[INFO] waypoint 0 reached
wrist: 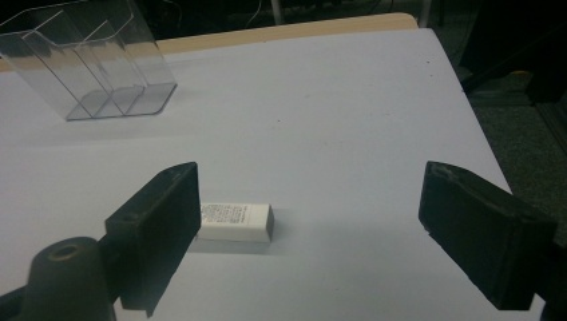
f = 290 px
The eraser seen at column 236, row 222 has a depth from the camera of 18cm.
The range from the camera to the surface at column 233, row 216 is 18cm.
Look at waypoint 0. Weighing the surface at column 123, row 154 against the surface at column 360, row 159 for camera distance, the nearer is the surface at column 360, row 159.
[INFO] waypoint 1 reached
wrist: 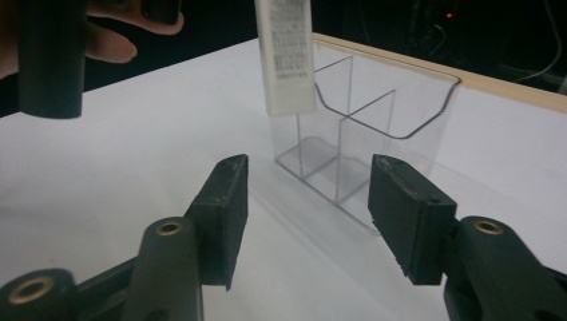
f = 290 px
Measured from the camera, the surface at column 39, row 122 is 39cm away.
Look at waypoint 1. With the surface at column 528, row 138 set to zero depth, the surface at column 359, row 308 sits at -11cm.
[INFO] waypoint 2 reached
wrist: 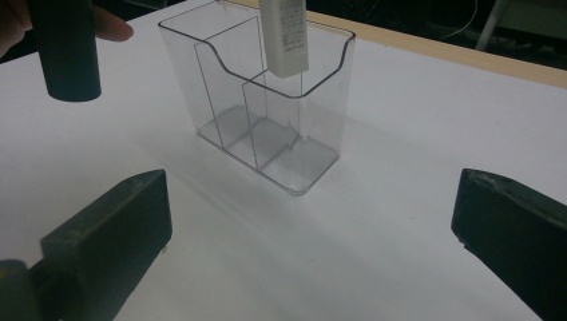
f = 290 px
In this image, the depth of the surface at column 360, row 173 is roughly 23cm.
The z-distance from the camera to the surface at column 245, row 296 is 17cm.
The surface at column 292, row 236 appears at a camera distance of 19cm.
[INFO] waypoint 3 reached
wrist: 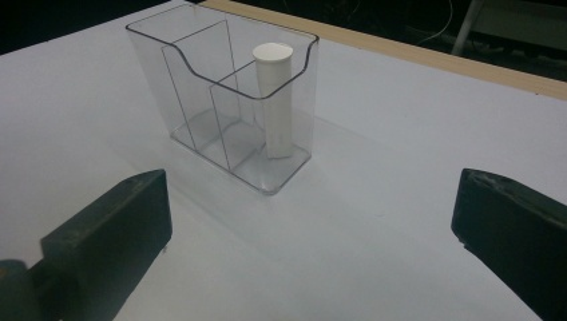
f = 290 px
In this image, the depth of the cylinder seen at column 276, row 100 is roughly 16cm.
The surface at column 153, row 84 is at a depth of 22cm.
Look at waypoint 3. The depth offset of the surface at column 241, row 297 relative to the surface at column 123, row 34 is -29cm.
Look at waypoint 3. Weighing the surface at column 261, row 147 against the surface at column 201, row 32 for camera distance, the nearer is the surface at column 261, row 147.
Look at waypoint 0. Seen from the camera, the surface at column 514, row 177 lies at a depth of 90cm.
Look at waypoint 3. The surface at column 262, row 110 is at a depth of 16cm.
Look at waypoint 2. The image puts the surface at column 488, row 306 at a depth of 16cm.
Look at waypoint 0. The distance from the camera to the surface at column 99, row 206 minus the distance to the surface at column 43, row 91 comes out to -6cm.
